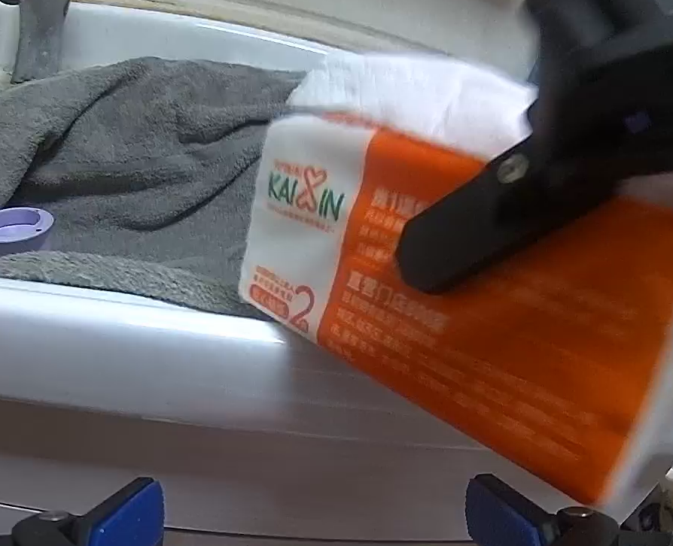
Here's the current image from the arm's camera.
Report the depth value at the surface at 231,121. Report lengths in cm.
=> 47cm
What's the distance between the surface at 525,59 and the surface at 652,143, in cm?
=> 60cm
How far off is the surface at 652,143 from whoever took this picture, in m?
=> 0.08m
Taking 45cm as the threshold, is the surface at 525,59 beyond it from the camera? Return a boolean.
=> True
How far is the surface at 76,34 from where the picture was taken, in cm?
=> 50cm
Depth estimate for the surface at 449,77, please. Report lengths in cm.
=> 15cm
